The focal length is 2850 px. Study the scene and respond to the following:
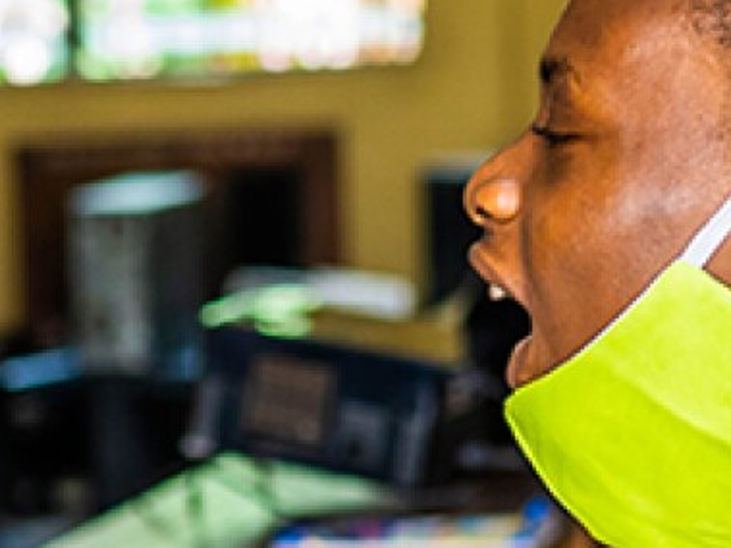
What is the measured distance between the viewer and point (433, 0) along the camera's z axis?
30.5 ft

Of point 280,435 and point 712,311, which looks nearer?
point 712,311

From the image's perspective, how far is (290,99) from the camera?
9344 millimetres

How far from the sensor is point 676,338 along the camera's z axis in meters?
1.25

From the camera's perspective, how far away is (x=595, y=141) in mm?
1255

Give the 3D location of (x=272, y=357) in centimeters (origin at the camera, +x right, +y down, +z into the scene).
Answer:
(-11, 10, 331)

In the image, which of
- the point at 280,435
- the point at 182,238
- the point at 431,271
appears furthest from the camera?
the point at 431,271

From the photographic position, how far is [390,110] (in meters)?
9.29

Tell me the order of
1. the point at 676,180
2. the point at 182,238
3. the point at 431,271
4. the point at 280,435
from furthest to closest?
the point at 431,271
the point at 182,238
the point at 280,435
the point at 676,180

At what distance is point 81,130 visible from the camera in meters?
9.44

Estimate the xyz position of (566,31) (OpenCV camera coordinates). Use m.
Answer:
(0.09, -0.11, 1.28)

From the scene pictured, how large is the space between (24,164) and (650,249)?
27.1ft

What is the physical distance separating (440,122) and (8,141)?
143 cm

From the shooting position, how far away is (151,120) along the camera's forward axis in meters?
9.42

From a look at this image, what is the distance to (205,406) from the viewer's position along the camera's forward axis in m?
3.35

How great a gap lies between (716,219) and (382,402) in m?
2.06

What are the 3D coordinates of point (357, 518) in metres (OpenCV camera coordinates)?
(-0.01, 0.27, 3.24)

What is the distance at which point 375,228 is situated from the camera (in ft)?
30.5

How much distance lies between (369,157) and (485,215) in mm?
7975

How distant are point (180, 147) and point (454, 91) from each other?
906 millimetres

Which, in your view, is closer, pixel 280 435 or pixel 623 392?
pixel 623 392

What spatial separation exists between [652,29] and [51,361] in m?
6.75

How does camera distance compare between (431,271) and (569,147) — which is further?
(431,271)
